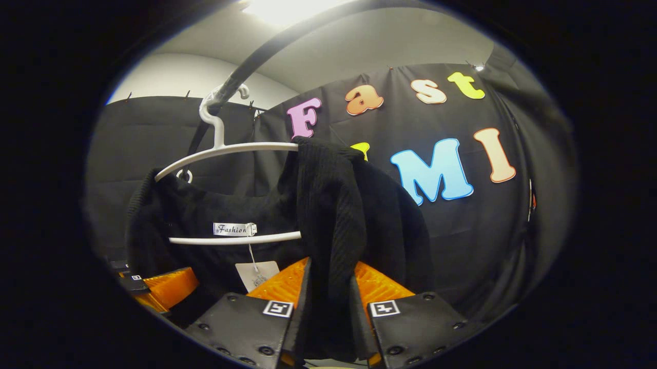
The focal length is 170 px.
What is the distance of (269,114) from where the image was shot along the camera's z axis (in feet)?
3.83

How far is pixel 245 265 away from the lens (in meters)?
0.13

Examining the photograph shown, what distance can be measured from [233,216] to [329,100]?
1038mm

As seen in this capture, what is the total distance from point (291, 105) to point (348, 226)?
1254 millimetres

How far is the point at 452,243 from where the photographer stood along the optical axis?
538 millimetres

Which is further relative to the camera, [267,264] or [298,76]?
[298,76]

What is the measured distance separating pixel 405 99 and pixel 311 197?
904 mm

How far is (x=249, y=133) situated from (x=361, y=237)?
4.413 feet

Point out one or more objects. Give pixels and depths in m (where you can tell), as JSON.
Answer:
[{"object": "paper tag", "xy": [256, 274], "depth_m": 0.132}, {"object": "hanger", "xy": [226, 151]}, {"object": "garment", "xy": [328, 205], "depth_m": 0.118}, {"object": "white label", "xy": [233, 229], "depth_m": 0.143}]

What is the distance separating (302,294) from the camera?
0.07m

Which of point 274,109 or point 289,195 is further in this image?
point 274,109

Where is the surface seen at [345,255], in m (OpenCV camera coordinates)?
(0.011, 0.052, 0.104)

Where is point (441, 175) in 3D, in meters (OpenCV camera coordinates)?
(0.485, -0.066, 0.591)

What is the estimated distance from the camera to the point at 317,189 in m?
0.12

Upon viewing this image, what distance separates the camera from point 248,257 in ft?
0.46

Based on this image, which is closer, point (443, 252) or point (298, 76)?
point (443, 252)

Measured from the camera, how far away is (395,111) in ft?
2.35

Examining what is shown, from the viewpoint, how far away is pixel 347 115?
85.4 cm
